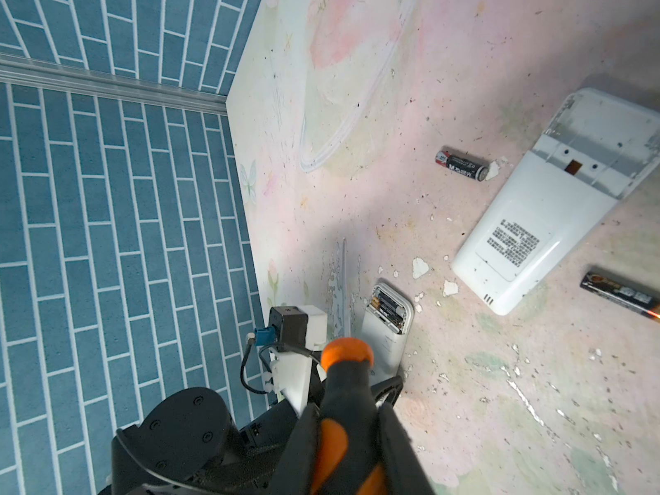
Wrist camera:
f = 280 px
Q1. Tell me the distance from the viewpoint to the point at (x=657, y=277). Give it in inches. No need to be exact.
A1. 5 inches

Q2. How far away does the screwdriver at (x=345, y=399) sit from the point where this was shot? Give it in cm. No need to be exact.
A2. 8 centimeters

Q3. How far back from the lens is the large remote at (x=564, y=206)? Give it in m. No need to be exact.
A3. 0.15 meters

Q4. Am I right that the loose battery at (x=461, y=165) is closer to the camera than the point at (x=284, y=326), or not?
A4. yes

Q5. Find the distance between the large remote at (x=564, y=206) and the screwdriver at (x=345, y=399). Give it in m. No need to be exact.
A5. 0.16 meters

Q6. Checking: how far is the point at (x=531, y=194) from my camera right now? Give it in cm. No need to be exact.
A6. 17 centimeters

